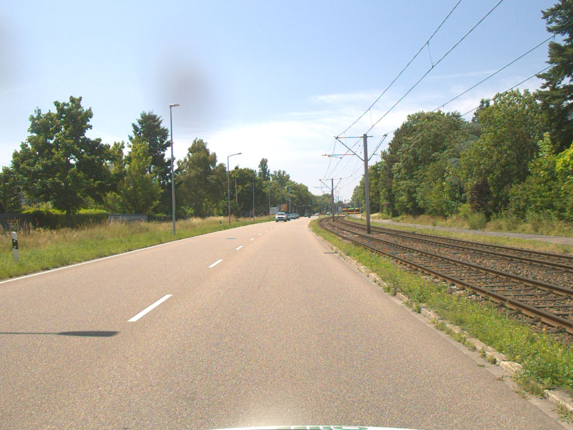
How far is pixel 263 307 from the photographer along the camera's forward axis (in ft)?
32.1

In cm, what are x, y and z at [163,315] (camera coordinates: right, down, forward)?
(-189, 148, 893)

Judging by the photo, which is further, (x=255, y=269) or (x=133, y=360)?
(x=255, y=269)

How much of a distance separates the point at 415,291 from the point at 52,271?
10624 millimetres

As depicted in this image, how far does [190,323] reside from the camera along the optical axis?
335 inches

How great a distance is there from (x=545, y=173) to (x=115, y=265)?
30.3 metres

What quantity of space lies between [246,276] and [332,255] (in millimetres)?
9058

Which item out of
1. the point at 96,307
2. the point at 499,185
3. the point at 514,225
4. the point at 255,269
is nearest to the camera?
the point at 96,307

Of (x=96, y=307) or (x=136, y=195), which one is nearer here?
(x=96, y=307)

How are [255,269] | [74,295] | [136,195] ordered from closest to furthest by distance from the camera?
1. [74,295]
2. [255,269]
3. [136,195]

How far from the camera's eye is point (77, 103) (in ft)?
144

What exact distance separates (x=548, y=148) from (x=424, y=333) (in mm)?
36914

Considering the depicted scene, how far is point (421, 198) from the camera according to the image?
7257cm

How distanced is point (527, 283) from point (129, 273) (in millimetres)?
10115

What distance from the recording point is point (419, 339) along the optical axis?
7360 millimetres

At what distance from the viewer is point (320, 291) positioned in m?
12.1

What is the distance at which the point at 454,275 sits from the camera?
15093 millimetres

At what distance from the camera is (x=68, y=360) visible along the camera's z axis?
621 cm

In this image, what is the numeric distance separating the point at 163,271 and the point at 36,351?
9.72 m

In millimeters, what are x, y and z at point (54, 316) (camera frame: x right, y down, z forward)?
(-3575, 1494, 8956)

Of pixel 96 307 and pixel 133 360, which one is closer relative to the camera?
pixel 133 360

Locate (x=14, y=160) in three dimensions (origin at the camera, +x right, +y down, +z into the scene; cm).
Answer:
(-1980, -379, 4229)

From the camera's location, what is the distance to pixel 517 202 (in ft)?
139
